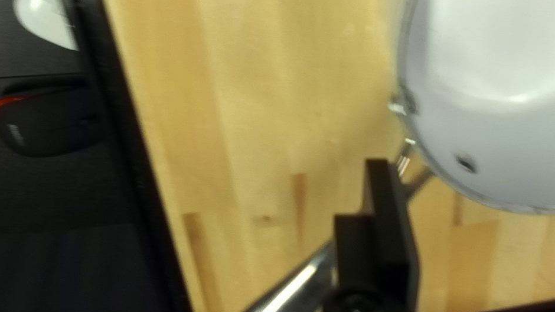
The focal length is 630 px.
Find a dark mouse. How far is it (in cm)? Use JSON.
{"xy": [46, 118], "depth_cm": 55.0}
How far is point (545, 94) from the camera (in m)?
0.357
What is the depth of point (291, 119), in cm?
35.8
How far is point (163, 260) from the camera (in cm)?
40.5
